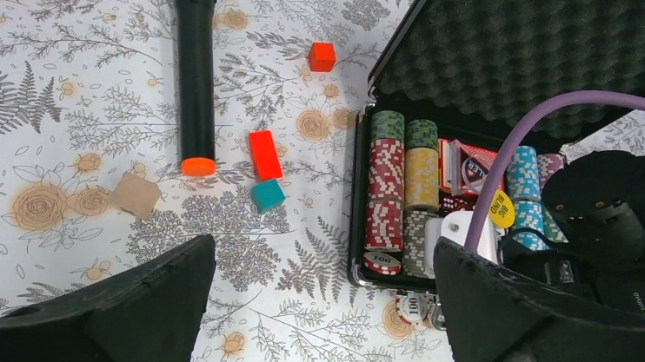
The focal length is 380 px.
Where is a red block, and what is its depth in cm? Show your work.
Pixel: (267, 166)
Edges: (259, 131), (270, 178)
Apparent size = √((270 − 259)² + (178 − 131)²) = 48 px
Actual size ≈ 5.3 cm
Depth = focal length × actual size ÷ apparent size = 380 × 5.3 ÷ 48 = 42.0 cm
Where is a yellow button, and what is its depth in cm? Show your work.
Pixel: (502, 209)
Edges: (502, 191), (502, 227)
Apparent size = 227 − 191 = 36 px
Actual size ≈ 4.3 cm
Depth = focal length × actual size ÷ apparent size = 380 × 4.3 ÷ 36 = 45.4 cm
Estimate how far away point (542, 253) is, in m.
0.29
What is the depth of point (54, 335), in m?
0.06
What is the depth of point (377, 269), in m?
0.37
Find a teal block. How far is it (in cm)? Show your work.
Pixel: (267, 194)
Edges: (254, 202), (280, 188)
Apparent size = √((280 − 254)² + (202 − 188)²) = 30 px
Actual size ≈ 2.9 cm
Depth = focal length × actual size ÷ apparent size = 380 × 2.9 ÷ 30 = 36.7 cm
